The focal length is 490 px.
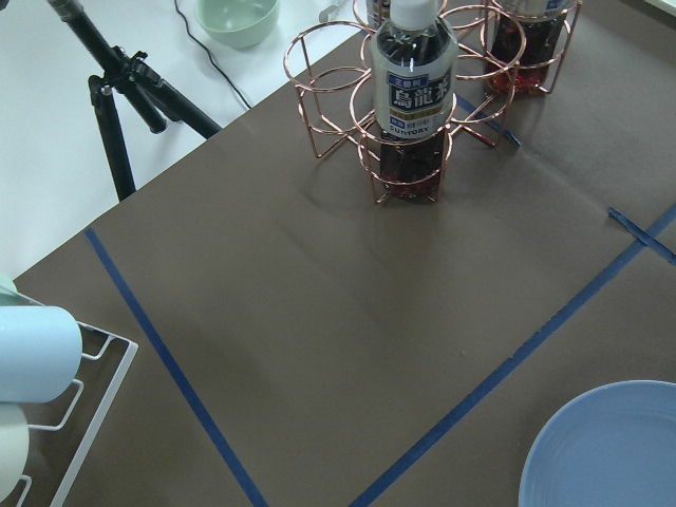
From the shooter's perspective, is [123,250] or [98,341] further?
[123,250]

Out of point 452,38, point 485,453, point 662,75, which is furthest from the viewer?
point 662,75

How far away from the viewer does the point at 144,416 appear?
1.419 feet

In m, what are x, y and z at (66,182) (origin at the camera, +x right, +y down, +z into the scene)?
(-0.527, -0.144, 0.949)

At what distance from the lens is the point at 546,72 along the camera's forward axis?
0.497m

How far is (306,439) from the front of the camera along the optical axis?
404 mm

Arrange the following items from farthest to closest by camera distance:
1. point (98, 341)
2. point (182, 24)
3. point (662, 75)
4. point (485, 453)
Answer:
point (182, 24)
point (662, 75)
point (98, 341)
point (485, 453)

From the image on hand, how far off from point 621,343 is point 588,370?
3.6cm

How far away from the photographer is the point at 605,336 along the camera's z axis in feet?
1.322

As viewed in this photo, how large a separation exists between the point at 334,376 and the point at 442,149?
218mm

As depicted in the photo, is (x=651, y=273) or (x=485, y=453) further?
(x=651, y=273)

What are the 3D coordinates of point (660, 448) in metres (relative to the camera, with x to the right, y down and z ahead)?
(0.237, 0.141, 0.359)

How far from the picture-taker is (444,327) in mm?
426

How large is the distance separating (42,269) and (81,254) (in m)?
0.044

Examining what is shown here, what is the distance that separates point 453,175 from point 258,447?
0.310 meters

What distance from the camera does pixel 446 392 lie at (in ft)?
1.325

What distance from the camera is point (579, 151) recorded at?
18.82 inches

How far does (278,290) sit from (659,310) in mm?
328

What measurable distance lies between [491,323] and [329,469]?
18.1 centimetres

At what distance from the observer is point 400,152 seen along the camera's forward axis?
0.422 metres

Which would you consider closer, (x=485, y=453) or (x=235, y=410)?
(x=485, y=453)

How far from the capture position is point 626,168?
18.22 inches

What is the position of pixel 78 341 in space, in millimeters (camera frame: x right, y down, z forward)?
(-203, 67, 383)
